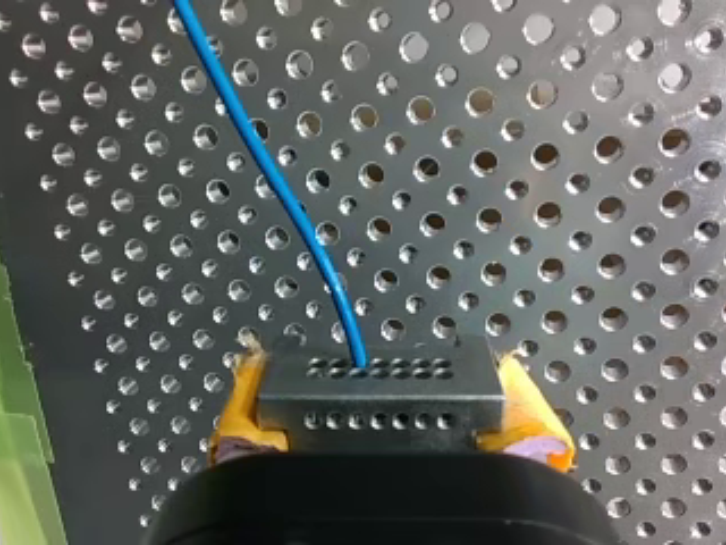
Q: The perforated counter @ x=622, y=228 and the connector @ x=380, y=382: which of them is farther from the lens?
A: The perforated counter.
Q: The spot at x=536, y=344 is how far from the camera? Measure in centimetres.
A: 25.5cm.
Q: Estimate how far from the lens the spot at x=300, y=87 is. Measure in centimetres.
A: 24.0cm.
